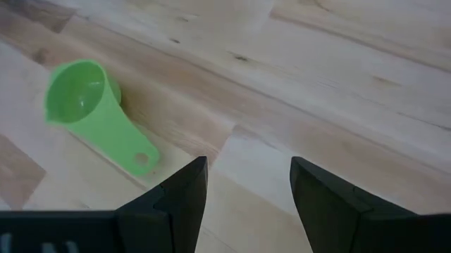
1. Whether the green cup at (x=95, y=112) is to the gripper's right. Answer in JSON.
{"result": false}
2. Would moving the gripper 60 millimetres in its pointing direction leave it still before the green cup at (x=95, y=112)? Answer in JSON.
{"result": true}
3. wrist camera vertical offset from the tool axis to the green cup at (x=95, y=112)
Use mm. Answer in JSON. Use signs: + is up.
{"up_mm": 1}
